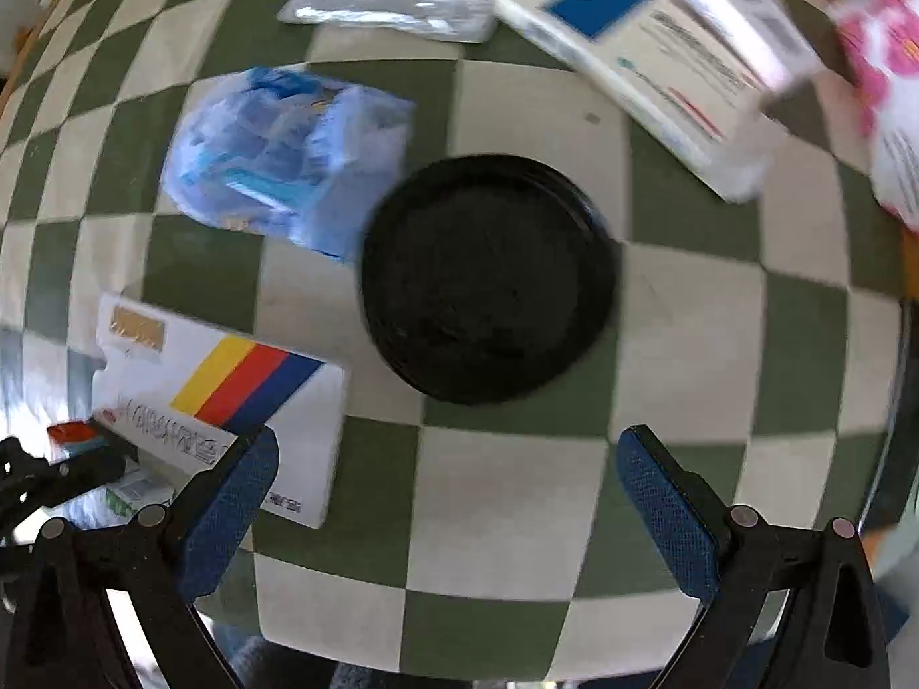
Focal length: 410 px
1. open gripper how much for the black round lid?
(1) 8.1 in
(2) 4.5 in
(2) 4.5 in
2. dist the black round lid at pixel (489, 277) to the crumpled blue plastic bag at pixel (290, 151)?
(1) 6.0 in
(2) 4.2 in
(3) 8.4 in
(2) 4.2 in
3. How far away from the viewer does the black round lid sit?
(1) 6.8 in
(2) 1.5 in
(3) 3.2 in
(1) 6.8 in
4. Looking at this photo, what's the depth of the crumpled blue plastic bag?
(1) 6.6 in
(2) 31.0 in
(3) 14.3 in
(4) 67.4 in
(1) 6.6 in
